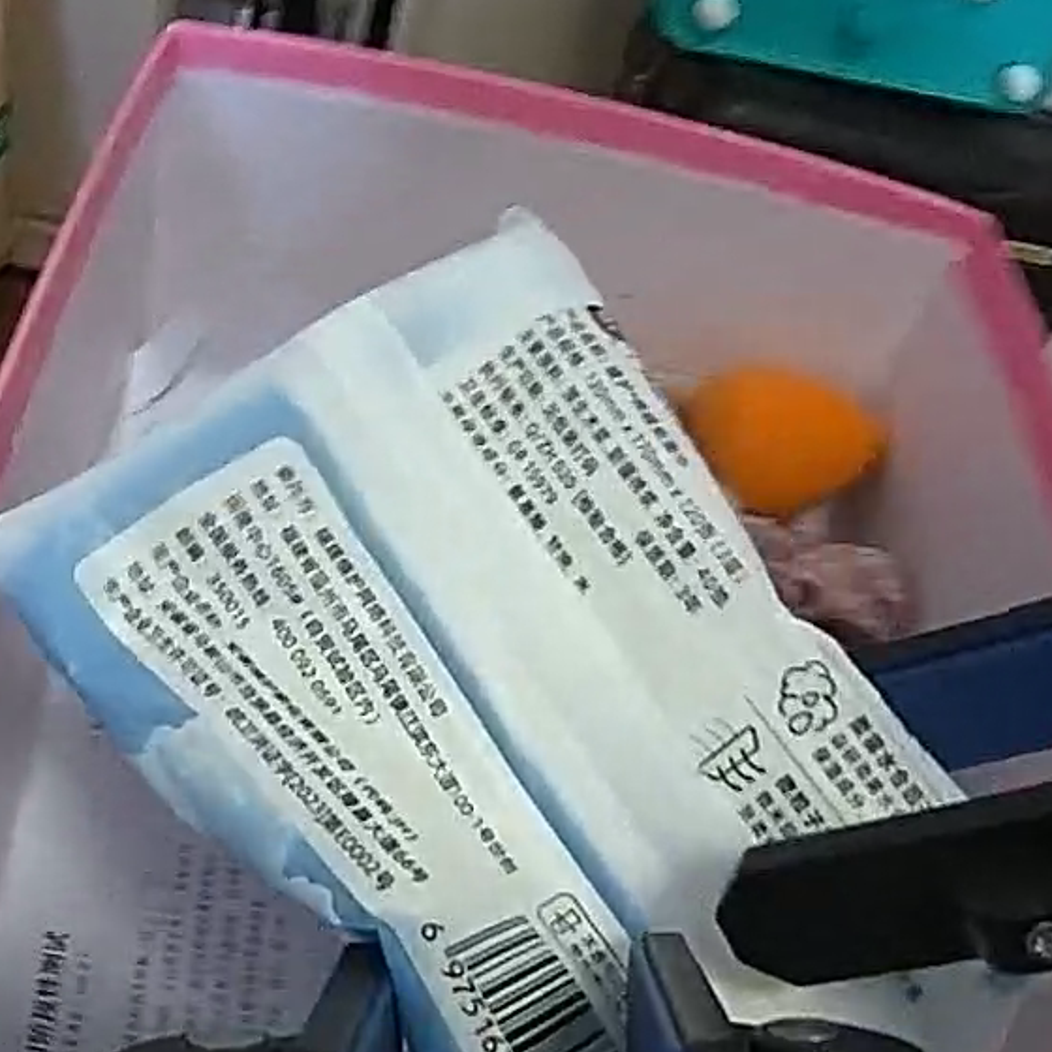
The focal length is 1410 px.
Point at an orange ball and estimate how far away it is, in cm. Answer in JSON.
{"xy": [774, 434], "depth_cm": 35.0}
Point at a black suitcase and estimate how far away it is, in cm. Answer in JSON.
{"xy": [1024, 171], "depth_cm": 91.6}
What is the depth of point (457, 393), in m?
0.18
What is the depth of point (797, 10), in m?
0.85
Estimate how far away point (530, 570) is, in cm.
17.4
